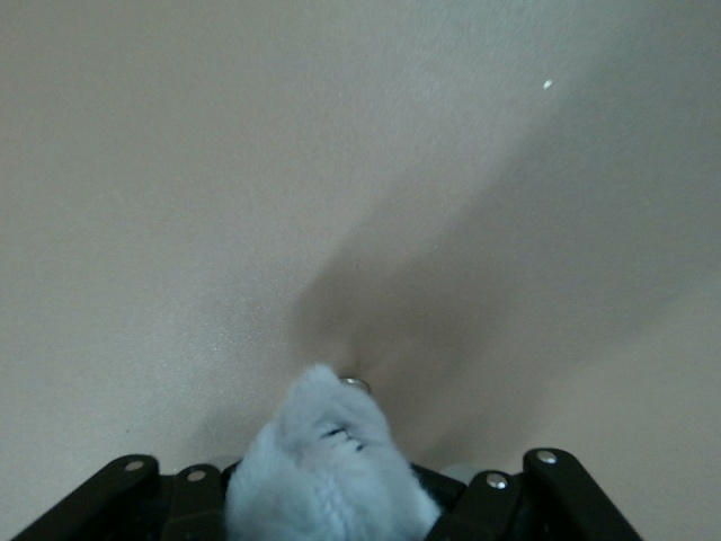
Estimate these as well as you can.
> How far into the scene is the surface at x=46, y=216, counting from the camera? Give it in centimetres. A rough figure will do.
Around 19 cm.
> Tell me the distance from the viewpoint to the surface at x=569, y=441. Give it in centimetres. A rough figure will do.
I'd estimate 19 cm.
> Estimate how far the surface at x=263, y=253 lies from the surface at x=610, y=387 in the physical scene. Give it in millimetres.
The distance is about 156 mm.
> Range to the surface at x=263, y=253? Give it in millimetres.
Somewhere near 183 mm.
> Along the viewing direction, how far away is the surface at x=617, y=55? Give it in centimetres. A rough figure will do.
16 cm or so.
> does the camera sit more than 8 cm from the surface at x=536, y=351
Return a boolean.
True
